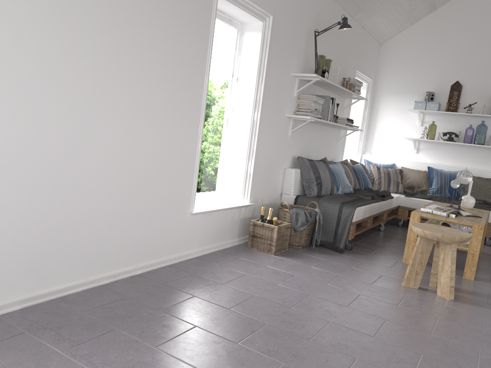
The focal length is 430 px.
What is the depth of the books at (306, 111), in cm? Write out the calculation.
Edges: (295, 110), (321, 113)
True size ~ 27.7 cm
Size in pixels = sqrt((321 - 295)**2 + (113 - 110)**2) = 26 px
Distance = focal length * true size / size in pixels = 430 * 27.7 / 26 = 458.1 cm
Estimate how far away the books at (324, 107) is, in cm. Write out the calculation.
Edges: (321, 95), (327, 120)
True size ~ 28.9 cm
Size in pixels = sqrt((327 - 321)**2 + (120 - 95)**2) = 26 px
Distance = focal length * true size / size in pixels = 430 * 28.9 / 26 = 478.0 cm
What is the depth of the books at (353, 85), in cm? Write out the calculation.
Edges: (343, 85), (361, 87)
True size ~ 23.8 cm
Size in pixels = sqrt((361 - 343)**2 + (87 - 85)**2) = 18 px
Distance = focal length * true size / size in pixels = 430 * 23.8 / 18 = 568.6 cm
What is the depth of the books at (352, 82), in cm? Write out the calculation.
Edges: (342, 82), (362, 85)
True size ~ 26.2 cm
Size in pixels = sqrt((362 - 342)**2 + (85 - 82)**2) = 20 px
Distance = focal length * true size / size in pixels = 430 * 26.2 / 20 = 563.3 cm
